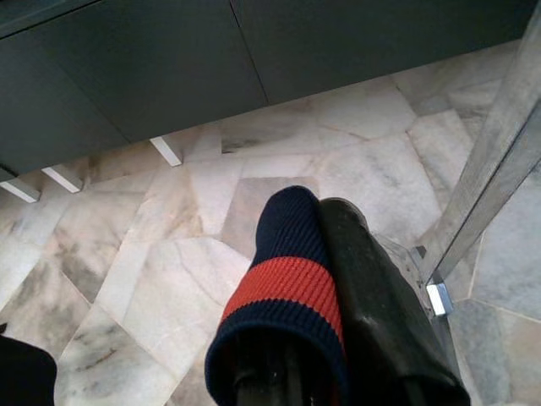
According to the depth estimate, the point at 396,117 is 93.4 cm from the camera.
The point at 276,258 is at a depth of 6.2 cm.
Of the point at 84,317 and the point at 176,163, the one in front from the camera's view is the point at 84,317.
